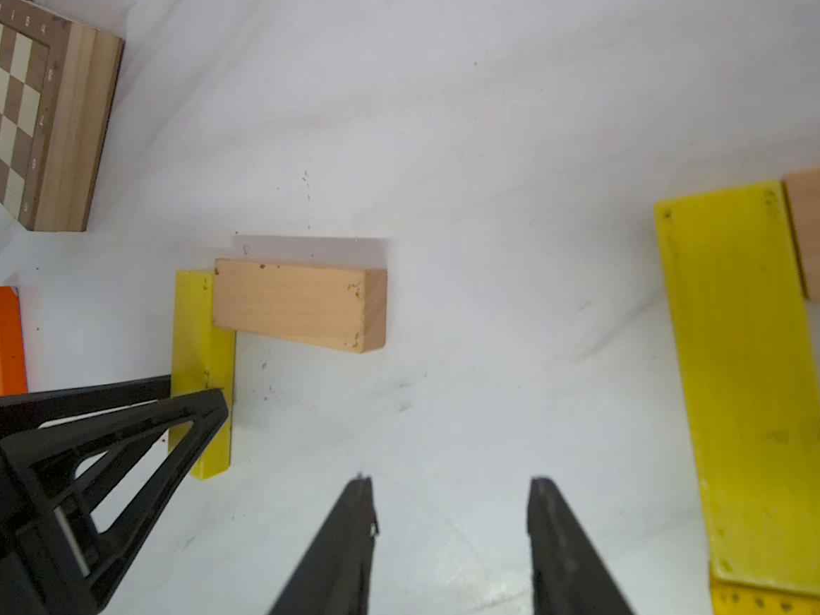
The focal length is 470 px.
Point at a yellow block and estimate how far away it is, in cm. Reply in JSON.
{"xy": [205, 344], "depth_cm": 21.5}
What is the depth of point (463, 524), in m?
0.17
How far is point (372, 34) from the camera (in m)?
0.19
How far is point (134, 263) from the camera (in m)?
0.28
